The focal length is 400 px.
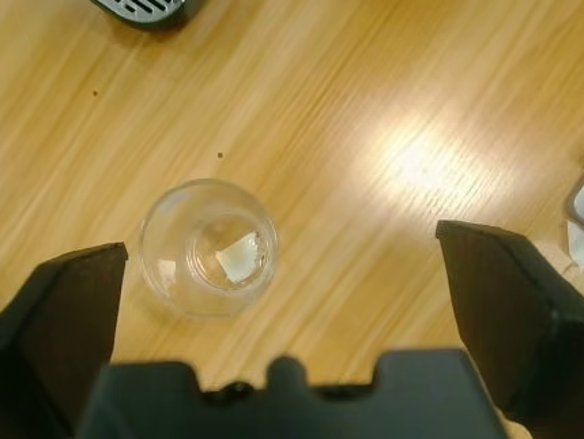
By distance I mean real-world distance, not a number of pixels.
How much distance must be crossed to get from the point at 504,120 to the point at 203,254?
229mm

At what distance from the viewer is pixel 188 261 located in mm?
283

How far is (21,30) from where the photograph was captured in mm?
296

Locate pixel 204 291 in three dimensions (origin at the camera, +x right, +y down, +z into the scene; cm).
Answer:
(-6.2, 5.1, 28.1)

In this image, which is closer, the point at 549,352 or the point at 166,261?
the point at 549,352

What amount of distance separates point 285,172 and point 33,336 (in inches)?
8.88

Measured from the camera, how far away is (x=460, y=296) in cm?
10.7

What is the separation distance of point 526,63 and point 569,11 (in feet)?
0.156

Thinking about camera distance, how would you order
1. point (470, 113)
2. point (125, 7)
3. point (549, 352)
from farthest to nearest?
1. point (470, 113)
2. point (125, 7)
3. point (549, 352)

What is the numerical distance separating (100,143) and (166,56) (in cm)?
7.7

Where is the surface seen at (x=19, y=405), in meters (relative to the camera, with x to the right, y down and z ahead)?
(-0.052, 0.036, 0.073)

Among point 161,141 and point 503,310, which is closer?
point 503,310

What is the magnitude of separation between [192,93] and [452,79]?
180 millimetres

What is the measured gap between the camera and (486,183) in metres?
0.289

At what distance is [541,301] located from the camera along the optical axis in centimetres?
7.6

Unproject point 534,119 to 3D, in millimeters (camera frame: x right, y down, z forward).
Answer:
(167, -68, 292)

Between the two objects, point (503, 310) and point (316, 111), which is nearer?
point (503, 310)

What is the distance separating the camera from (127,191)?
28.8 cm

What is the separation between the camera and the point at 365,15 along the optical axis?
0.975ft

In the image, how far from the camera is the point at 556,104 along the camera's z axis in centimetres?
29.3

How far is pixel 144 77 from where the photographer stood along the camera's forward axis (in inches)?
11.57

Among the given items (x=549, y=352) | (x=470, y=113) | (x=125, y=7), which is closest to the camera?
(x=549, y=352)

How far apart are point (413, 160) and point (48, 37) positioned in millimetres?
270
